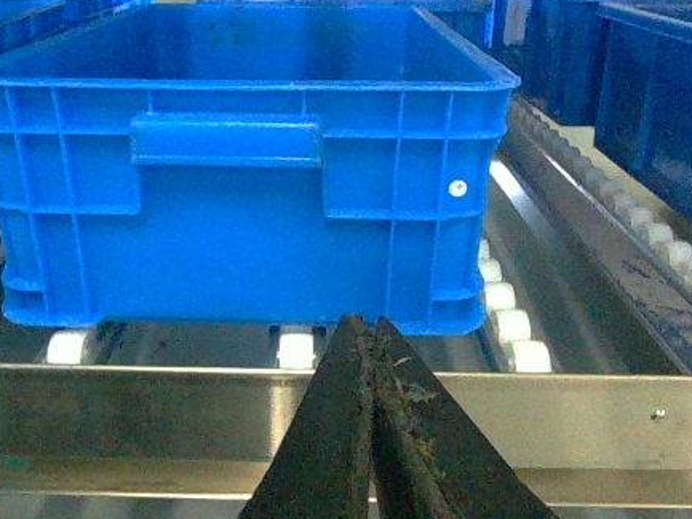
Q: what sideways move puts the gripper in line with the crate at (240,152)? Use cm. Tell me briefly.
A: From here, 4.5cm to the left.
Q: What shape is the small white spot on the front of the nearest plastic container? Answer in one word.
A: Round
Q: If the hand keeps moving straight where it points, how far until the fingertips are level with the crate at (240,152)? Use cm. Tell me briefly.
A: 23.4cm more.
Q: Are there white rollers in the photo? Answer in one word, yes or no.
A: Yes
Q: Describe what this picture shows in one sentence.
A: A blue plastic crate sits on a metal rack with white rollers, with more blue containers around it and dark gripper fingers in the foreground.
